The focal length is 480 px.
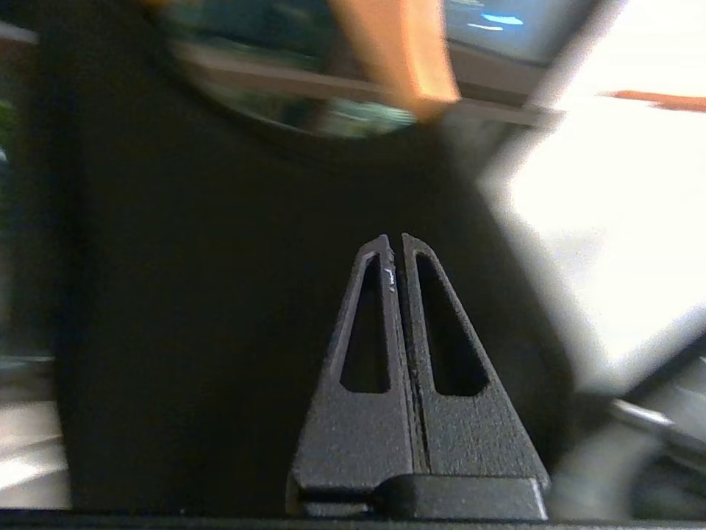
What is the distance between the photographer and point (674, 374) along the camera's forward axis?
1339 millimetres

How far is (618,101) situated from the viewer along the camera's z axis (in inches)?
48.18

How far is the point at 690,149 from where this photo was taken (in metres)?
1.14

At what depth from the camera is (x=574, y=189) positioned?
4.429ft

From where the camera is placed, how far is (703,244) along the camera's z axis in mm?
1167

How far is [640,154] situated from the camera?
1.22 metres

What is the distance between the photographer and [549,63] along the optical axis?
1.23m

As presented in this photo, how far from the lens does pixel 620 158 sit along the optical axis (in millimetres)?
1250

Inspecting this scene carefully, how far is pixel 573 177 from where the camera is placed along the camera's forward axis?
1.34 m
